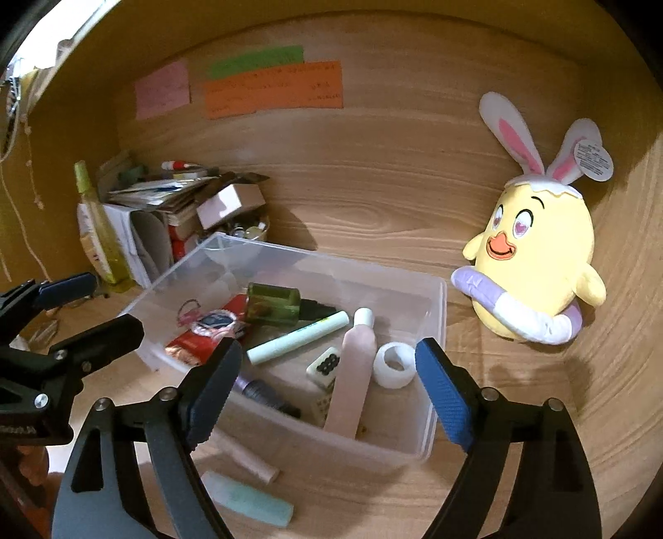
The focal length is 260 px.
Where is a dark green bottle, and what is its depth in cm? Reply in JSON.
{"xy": [270, 306], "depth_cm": 23.6}
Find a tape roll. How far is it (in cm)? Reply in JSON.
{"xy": [399, 352], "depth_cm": 21.4}
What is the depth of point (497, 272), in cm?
20.4
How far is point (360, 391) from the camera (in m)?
0.19
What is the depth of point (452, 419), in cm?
7.0
